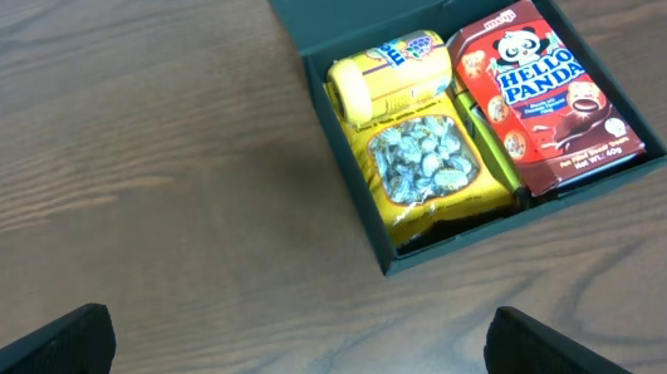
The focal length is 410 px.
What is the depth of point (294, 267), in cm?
35.8
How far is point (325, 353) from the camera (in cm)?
33.2
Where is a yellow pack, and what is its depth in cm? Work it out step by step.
Location: (433, 185)
Edge pixels: (406, 111), (451, 218)
Apparent size = √((451 - 406)² + (218 - 111)²) = 116 px
Actual size ≈ 9.9 cm
Depth = focal length × actual size / apparent size = 410 × 9.9 / 116 = 35.0 cm
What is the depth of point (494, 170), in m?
0.32
